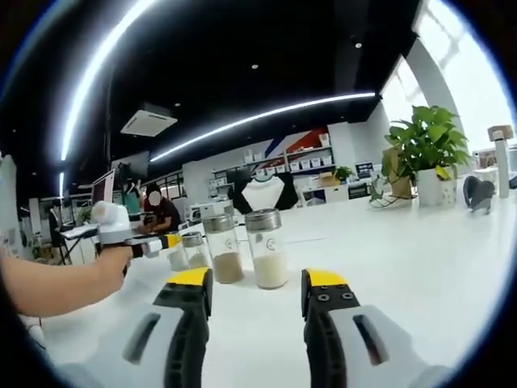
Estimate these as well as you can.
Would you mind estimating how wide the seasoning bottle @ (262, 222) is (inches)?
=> About 1.9 in
